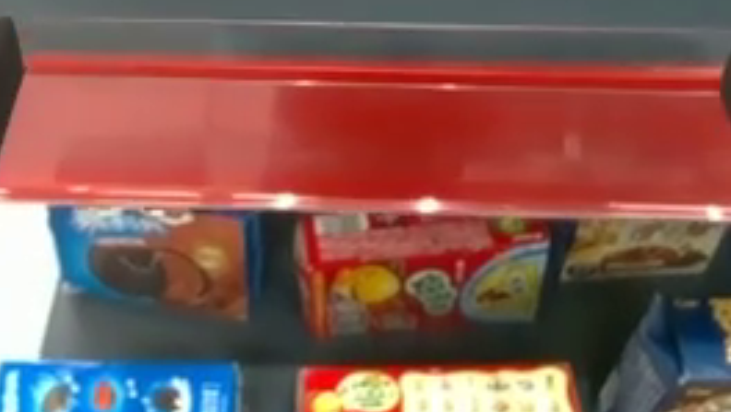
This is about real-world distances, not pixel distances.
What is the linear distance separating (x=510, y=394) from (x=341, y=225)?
13.6cm

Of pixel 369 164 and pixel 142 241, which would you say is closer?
pixel 369 164

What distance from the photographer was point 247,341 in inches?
23.69

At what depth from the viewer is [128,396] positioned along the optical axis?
485 millimetres

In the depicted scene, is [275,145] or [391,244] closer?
[275,145]

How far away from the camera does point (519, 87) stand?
209 mm

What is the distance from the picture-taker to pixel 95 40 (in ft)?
0.679

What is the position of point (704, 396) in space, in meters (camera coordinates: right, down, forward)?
(0.163, 0.090, 0.459)

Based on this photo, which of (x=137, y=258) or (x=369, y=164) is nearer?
(x=369, y=164)

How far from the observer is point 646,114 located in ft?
0.700

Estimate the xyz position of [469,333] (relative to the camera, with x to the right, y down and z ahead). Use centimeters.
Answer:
(6.7, 8.1, 60.8)

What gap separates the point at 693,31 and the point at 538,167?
47 millimetres

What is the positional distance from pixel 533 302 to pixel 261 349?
17.8 cm

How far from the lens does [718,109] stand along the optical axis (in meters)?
0.213

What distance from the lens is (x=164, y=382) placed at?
1.606ft

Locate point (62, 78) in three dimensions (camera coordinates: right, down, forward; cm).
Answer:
(-7.1, -3.0, 20.6)

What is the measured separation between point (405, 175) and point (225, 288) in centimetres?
38.6

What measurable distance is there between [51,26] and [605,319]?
487 millimetres

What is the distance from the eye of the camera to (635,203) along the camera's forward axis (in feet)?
0.746

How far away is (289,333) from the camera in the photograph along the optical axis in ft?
1.984

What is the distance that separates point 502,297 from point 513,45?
15.60 inches
